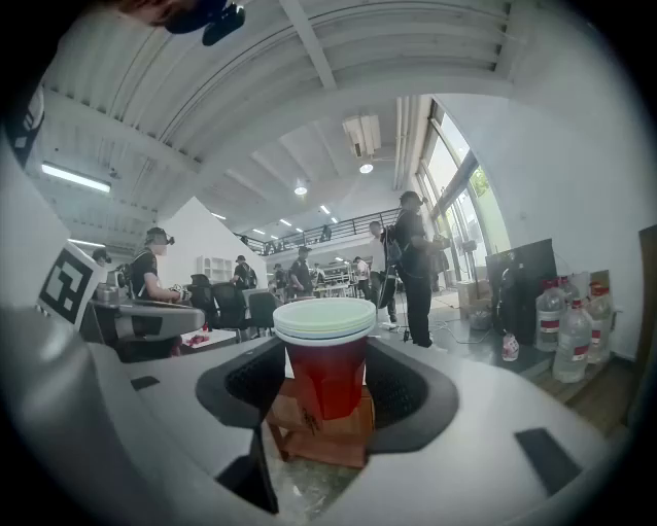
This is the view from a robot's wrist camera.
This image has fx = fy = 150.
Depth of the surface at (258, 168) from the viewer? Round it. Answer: 5.38 m
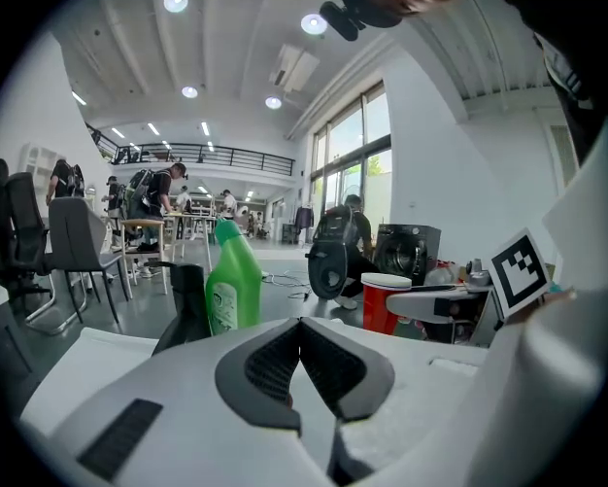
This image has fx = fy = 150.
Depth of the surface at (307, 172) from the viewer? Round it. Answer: 5.04 m
